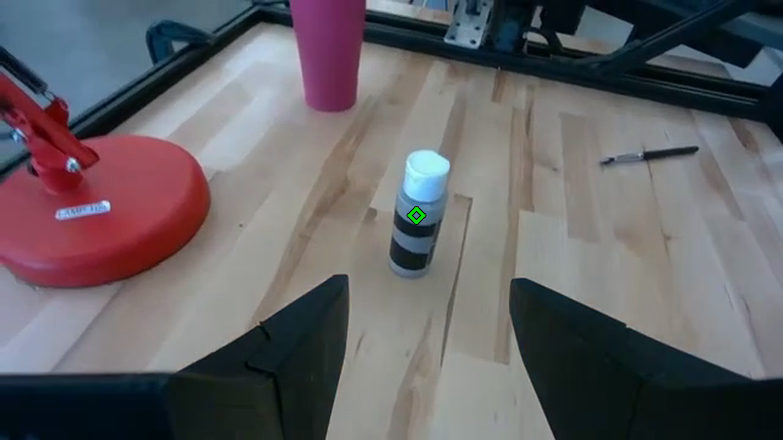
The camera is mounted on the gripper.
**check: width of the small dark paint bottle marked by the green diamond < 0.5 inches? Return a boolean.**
False

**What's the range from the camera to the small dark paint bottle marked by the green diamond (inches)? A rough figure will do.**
Depth: 10 inches.

